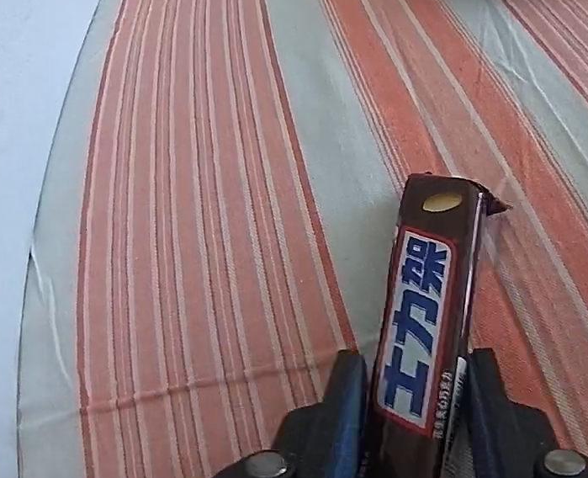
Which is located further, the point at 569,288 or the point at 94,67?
the point at 94,67

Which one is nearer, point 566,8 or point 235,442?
point 235,442

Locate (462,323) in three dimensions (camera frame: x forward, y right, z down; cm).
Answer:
(11.7, 3.9, 2.0)

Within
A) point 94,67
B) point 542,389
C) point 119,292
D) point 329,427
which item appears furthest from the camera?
point 94,67

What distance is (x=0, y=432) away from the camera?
131 millimetres

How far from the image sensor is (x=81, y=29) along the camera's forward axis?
0.831 feet

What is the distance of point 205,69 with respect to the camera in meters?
0.217

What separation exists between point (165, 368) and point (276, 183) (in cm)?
7.0

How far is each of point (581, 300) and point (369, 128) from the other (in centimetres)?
9.3

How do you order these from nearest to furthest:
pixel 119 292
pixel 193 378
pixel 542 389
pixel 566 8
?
1. pixel 542 389
2. pixel 193 378
3. pixel 119 292
4. pixel 566 8

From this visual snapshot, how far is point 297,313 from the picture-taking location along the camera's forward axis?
14.5 centimetres

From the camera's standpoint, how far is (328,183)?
0.551 ft

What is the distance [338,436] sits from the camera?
9.0 cm

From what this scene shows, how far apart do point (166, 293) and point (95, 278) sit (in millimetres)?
29

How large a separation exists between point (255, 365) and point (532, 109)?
13.1 cm

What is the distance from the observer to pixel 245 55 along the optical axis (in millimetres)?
217

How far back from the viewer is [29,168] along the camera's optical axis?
18.7 cm

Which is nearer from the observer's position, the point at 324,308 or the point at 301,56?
the point at 324,308

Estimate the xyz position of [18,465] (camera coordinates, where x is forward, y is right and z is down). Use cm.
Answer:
(13.3, -9.0, 6.8)

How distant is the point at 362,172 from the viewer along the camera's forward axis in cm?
16.8

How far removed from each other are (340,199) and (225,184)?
4.1cm

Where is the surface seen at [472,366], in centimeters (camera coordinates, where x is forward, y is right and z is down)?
(11.0, 3.9, 2.9)

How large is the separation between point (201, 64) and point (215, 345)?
0.434ft
